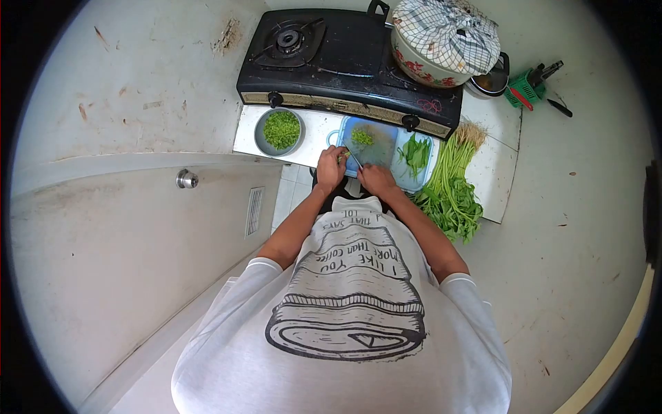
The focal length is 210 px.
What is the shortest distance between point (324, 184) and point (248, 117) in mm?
419

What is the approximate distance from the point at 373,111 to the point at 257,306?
576mm

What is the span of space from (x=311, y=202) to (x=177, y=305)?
2.422 feet

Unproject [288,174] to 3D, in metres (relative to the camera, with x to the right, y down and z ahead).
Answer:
(-0.356, -0.301, 1.549)

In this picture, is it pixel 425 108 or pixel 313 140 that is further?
pixel 313 140

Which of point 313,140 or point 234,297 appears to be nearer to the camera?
point 234,297

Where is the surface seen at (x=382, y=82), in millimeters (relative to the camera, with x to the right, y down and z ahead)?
(132, -372, 501)

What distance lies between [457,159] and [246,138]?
744 mm

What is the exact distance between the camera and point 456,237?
68.2cm

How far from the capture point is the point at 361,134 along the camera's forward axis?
621 millimetres

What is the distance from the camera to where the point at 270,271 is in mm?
337

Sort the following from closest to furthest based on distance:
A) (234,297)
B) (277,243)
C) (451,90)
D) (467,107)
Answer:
(234,297), (277,243), (451,90), (467,107)

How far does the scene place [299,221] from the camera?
0.468m

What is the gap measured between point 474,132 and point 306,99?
563 millimetres

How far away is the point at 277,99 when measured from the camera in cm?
60.4

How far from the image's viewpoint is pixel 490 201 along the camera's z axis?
0.642 meters

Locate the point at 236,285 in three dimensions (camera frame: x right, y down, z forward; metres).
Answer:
(-0.159, 0.112, 0.299)

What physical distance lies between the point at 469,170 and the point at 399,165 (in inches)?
10.68

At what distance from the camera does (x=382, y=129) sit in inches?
24.54

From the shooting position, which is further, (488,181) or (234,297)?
(488,181)

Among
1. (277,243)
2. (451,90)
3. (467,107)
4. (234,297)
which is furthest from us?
(467,107)

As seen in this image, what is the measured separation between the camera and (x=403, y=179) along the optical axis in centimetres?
66.6

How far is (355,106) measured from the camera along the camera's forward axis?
22.09 inches
